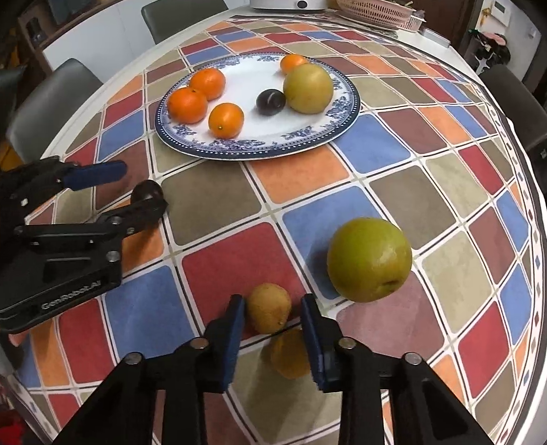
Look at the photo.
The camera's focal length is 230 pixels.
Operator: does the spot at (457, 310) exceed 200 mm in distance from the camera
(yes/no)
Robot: no
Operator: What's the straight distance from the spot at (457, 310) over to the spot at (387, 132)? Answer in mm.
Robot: 174 mm
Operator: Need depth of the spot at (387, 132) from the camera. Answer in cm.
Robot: 19.3 cm
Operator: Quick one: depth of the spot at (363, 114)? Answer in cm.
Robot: 20.5 cm
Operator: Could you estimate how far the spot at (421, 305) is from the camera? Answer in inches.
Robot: 4.9 in
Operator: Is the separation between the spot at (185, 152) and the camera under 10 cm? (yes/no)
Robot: no
